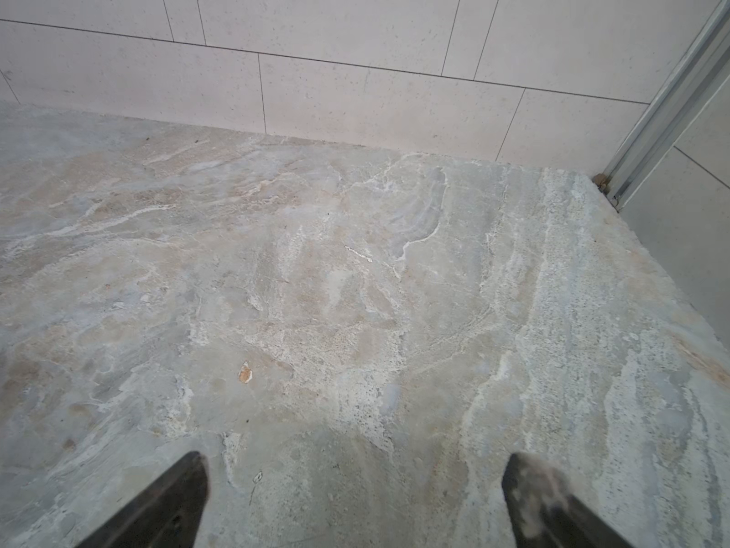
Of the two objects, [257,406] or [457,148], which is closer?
[257,406]

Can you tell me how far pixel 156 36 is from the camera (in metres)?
0.357

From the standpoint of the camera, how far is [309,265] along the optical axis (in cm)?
24.3

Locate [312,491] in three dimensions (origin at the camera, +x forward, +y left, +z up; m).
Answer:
(0.141, 0.025, -0.098)

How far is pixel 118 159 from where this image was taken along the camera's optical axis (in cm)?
31.4

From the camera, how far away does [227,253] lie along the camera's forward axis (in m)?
0.241

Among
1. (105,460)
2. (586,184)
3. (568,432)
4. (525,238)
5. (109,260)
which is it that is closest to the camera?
(105,460)

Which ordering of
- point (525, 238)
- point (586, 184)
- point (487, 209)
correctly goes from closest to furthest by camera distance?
1. point (525, 238)
2. point (487, 209)
3. point (586, 184)

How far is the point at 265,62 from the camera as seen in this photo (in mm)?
369

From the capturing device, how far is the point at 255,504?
0.134m

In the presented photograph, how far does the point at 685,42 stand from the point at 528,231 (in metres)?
0.243

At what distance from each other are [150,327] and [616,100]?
50.8cm

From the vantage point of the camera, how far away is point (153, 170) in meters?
0.308

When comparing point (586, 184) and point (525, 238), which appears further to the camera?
point (586, 184)

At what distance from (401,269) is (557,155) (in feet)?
0.989

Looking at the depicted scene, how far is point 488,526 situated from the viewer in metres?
0.142

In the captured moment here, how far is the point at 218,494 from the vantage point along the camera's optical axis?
0.442 feet

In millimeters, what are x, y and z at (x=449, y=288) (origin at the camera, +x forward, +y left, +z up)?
(244, -65, -12)

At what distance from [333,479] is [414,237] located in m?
0.193

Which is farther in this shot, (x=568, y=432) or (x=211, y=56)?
(x=211, y=56)

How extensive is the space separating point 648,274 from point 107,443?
413 millimetres

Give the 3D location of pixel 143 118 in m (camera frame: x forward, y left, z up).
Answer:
(0.409, 0.296, 0.193)

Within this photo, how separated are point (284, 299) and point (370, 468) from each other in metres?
0.116
